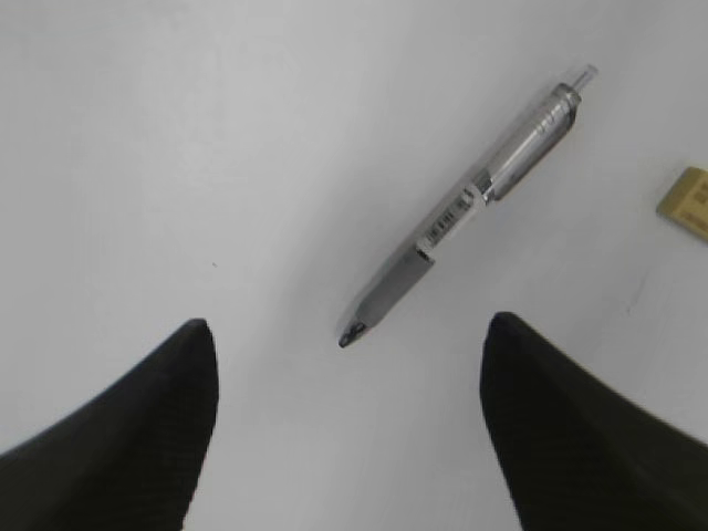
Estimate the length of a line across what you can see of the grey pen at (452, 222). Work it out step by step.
Actual span ~ 14.2 cm
Opposite edges: (340, 339), (596, 73)
Apparent span = sqrt((596 - 340)**2 + (339 - 73)**2) = 369 px
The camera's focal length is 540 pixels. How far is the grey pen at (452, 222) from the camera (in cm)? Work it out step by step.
Distance = focal length * actual span / apparent span = 540 * 14.2 / 369 = 20.8 cm
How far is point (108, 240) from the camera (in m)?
0.219
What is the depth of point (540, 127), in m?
0.199
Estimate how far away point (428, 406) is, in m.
0.245
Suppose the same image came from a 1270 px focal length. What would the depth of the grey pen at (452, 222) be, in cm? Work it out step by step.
Distance = focal length * actual span / apparent span = 1270 * 14.2 / 369 = 48.9 cm
